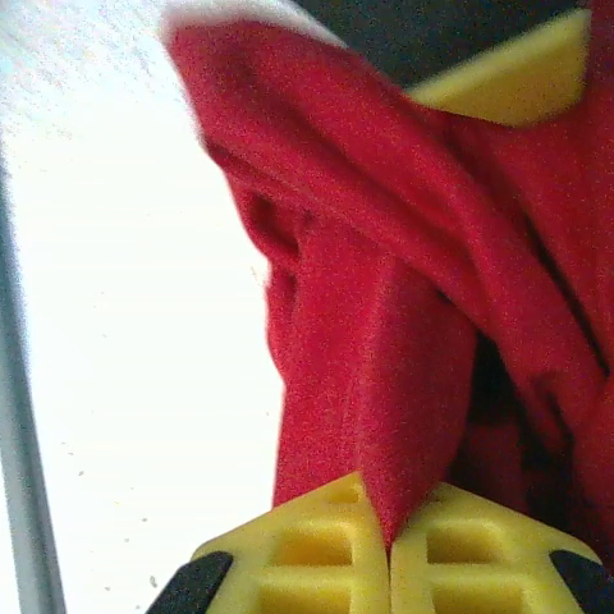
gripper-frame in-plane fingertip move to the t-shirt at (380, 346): 0.002 meters left and 0.024 meters up
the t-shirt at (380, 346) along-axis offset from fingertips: 0.015 meters
